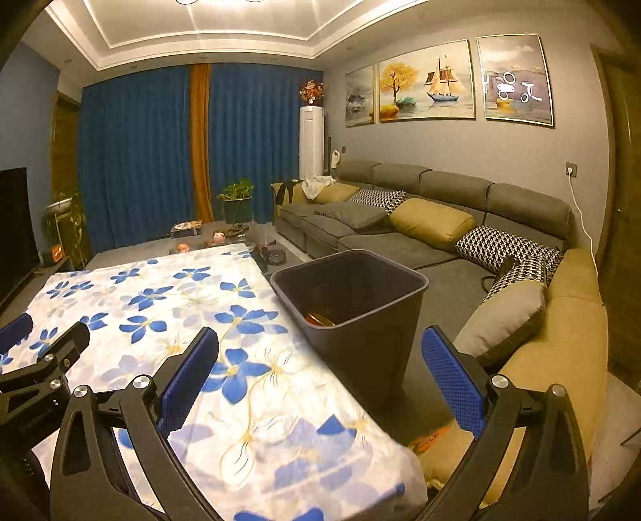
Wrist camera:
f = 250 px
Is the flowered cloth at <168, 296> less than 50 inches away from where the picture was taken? yes
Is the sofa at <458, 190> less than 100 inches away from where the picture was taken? yes
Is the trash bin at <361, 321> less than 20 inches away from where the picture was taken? yes
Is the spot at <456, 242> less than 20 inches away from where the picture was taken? no
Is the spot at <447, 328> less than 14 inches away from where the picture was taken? no
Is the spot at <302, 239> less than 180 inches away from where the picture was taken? yes
